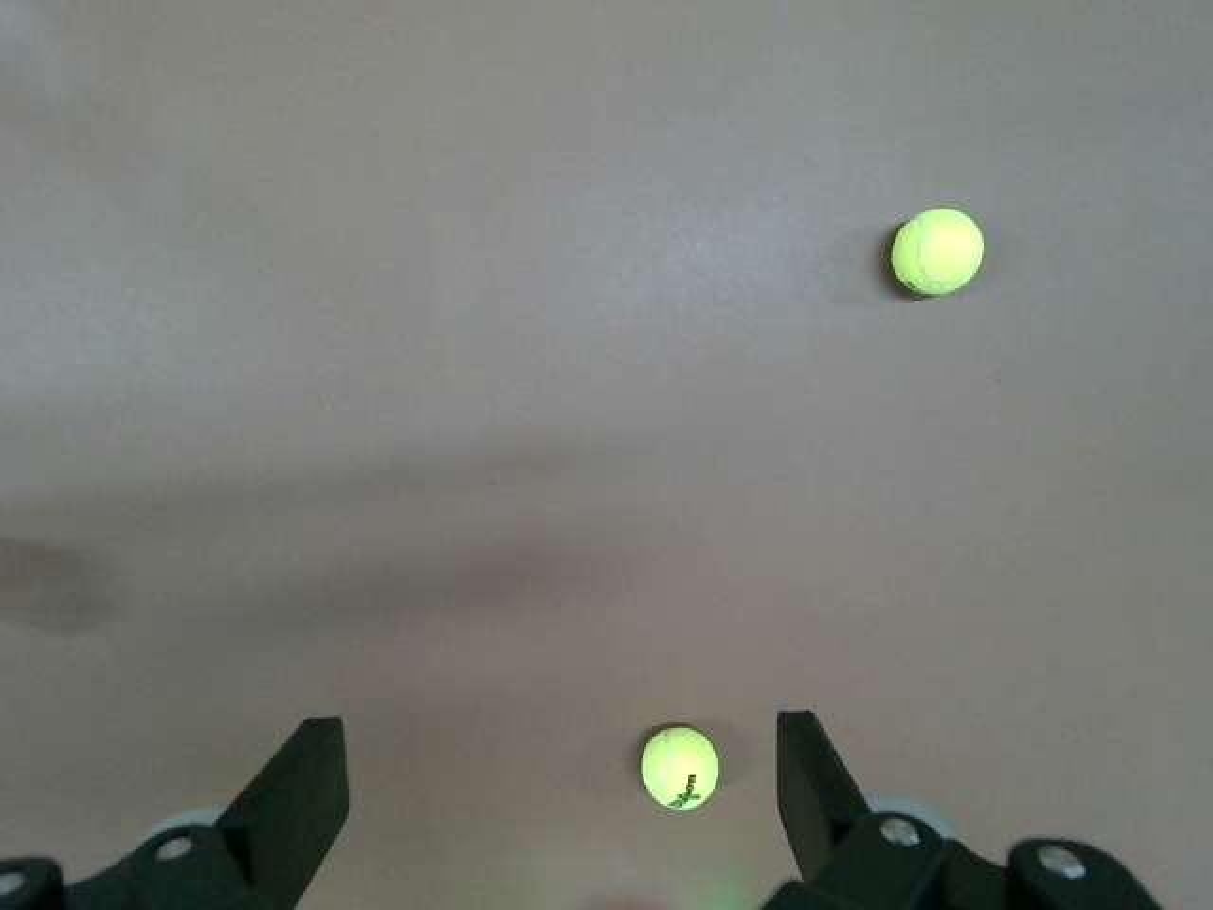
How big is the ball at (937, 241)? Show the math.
True size ≈ 6.5 cm
Endpoints: (937, 209), (937, 294)
Apparent size = 294 - 209 = 85 px
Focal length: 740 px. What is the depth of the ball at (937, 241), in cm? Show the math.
Depth = focal length * true size / apparent size = 740 * 6.5 / 85 = 56.6 cm
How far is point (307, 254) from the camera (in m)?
0.61
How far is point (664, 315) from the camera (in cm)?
62.3
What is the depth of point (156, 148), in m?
0.59
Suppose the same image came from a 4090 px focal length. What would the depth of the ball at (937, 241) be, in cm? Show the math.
Depth = focal length * true size / apparent size = 4090 * 6.5 / 85 = 312.8 cm
